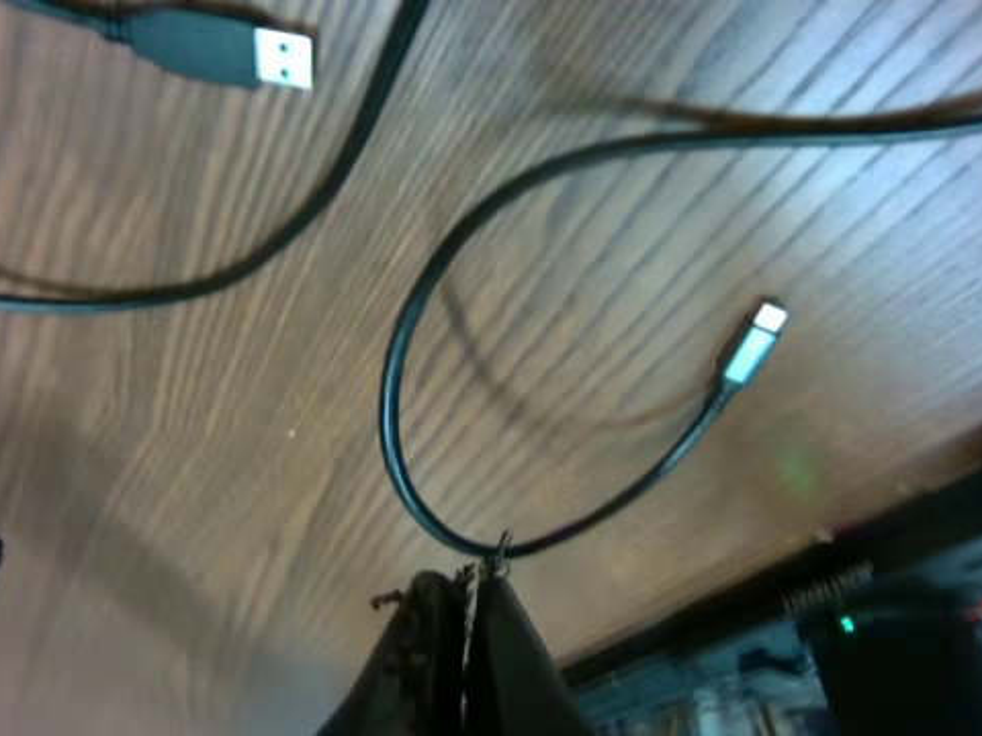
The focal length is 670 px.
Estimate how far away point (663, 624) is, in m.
0.351
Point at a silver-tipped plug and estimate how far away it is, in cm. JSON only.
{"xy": [757, 338], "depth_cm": 20.8}
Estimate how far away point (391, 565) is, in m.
0.340
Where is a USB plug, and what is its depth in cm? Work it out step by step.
Pixel: (266, 56)
Edge pixels: (127, 32), (312, 66)
Size in the image = sqrt((312 - 127)^2 + (66 - 32)^2) = 188 px
True size ≈ 4.2 cm
Depth = focal length * true size / size in the image = 670 * 4.2 / 188 = 15.0 cm
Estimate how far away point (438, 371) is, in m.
0.233
